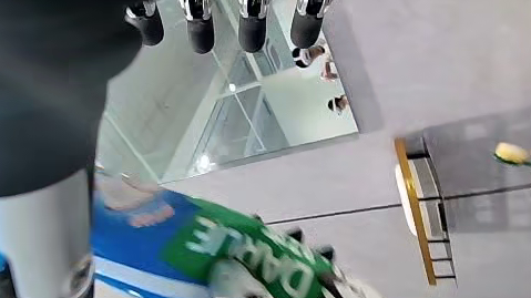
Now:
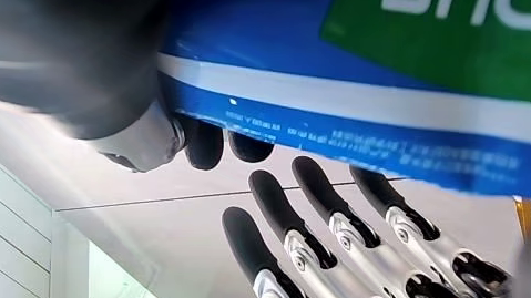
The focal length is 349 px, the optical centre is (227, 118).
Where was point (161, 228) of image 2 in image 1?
hidden
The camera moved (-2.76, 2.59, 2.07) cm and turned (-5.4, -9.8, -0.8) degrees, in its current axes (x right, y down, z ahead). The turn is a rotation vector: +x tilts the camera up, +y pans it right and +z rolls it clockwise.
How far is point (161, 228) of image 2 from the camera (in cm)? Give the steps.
Same point in image 1: hidden, so can't triangulate
Depth ≈ 112.5 cm
